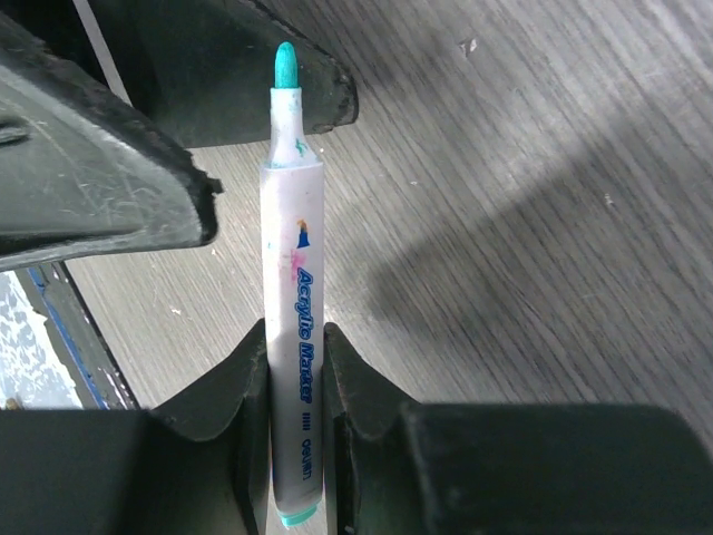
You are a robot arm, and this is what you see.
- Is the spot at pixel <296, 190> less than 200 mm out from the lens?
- yes
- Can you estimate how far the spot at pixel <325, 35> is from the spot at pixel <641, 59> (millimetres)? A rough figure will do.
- 76 mm
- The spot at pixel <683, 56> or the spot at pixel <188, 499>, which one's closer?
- the spot at pixel <188, 499>
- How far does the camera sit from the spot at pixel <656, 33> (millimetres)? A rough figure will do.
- 91 mm
